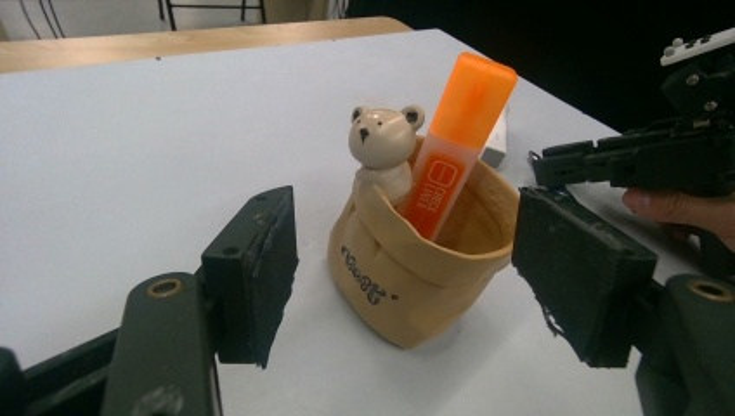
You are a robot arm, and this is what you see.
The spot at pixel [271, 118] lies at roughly 12 in from the camera.
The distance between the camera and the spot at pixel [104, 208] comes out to 8 in.
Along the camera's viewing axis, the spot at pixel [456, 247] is 8 in out.
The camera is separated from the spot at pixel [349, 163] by 11 in.
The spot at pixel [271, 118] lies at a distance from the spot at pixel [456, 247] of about 7 in.
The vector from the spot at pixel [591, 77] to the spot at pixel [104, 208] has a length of 43 in.
